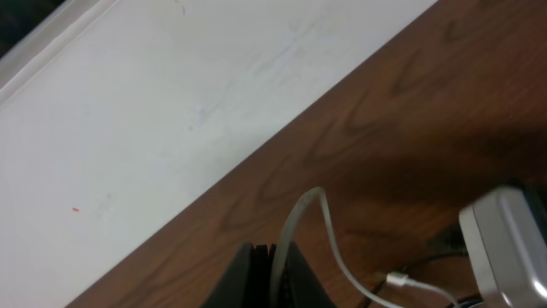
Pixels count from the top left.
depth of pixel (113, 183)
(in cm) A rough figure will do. The camera is 51cm from pixel (113, 183).
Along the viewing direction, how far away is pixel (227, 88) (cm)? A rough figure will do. I'd estimate 50cm.
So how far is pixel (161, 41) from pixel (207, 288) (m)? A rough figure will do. I get 0.40m.
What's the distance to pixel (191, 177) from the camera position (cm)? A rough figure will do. Estimated at 58cm.
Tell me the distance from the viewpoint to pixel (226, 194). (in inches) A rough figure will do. That's 23in.
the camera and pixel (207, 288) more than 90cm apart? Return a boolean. False
